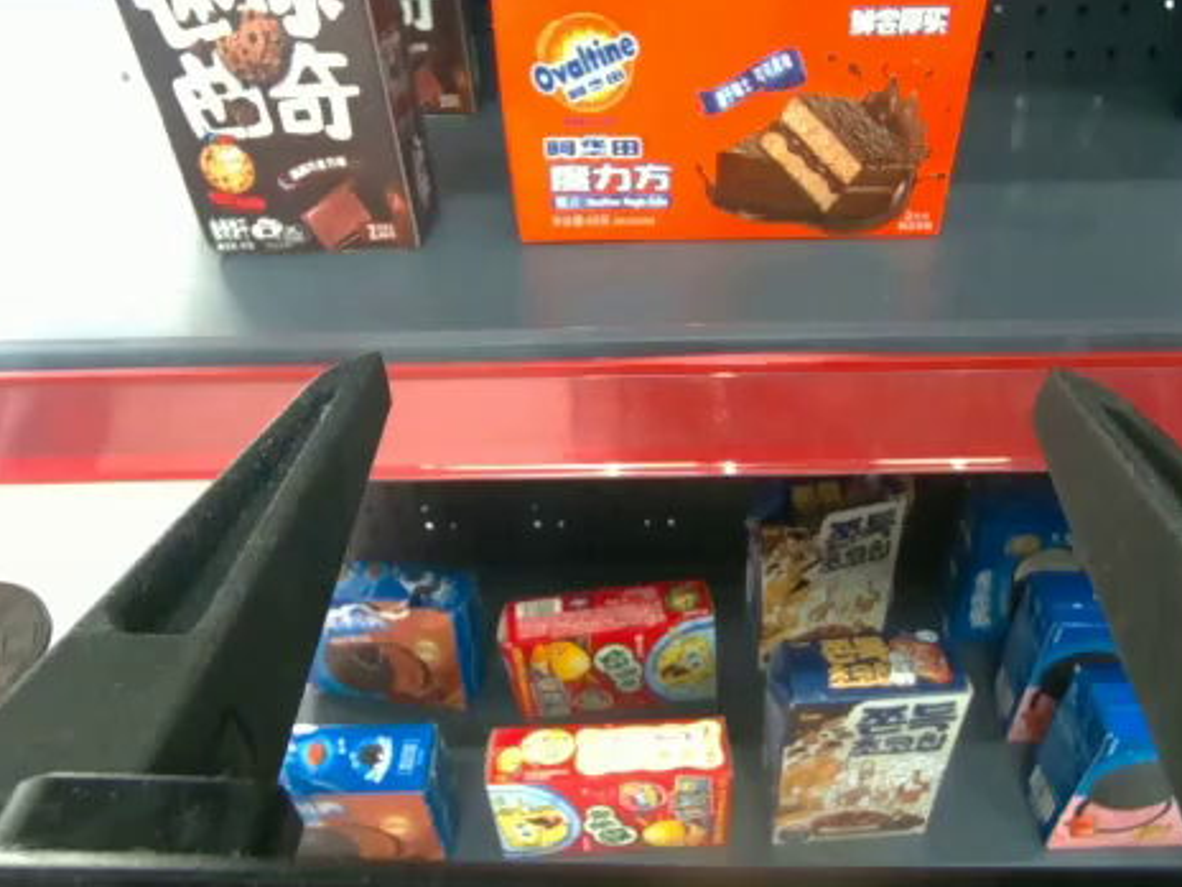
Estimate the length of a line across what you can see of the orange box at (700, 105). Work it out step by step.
True size ≈ 16.7 cm
Endpoints: (505, 105), (964, 105)
Apparent size = 964 - 505 = 459 px
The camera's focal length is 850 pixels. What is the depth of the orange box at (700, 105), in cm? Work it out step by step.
Depth = focal length × true size / apparent size = 850 × 16.7 / 459 = 30.9 cm
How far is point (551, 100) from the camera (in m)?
0.307
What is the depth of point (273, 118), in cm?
30.6
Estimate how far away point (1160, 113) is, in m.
0.458
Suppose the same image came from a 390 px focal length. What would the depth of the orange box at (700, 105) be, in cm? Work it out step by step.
Depth = focal length × true size / apparent size = 390 × 16.7 / 459 = 14.2 cm
